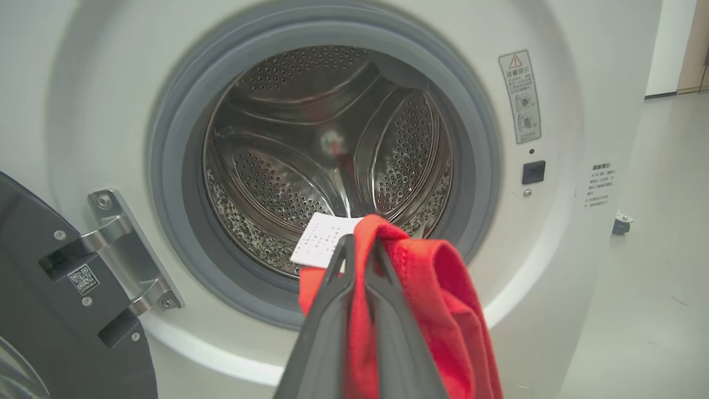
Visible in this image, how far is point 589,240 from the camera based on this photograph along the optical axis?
289mm

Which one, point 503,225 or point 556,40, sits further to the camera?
point 503,225

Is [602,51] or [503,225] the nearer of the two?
[602,51]

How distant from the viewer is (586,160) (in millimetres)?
245

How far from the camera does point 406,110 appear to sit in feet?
1.830

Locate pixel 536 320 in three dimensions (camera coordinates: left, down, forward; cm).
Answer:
(-23.6, 13.9, 34.5)

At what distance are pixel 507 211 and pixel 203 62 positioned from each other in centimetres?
31.3

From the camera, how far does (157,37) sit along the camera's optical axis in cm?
19.8

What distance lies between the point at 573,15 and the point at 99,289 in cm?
44.3

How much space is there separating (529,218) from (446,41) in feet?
0.634

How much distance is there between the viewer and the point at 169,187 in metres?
0.249

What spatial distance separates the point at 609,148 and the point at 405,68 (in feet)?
0.668

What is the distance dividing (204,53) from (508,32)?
0.791 feet

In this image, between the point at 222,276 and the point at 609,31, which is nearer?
the point at 609,31

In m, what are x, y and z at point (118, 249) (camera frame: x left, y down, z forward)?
(0.234, 0.036, 0.261)

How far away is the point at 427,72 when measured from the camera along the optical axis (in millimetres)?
227

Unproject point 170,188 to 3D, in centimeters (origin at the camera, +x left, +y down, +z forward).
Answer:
(17.2, -2.3, 24.9)

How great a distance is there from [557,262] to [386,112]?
15.85 inches

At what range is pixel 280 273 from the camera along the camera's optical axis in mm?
326

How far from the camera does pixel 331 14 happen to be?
209 mm

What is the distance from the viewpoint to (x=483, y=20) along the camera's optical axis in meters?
0.206
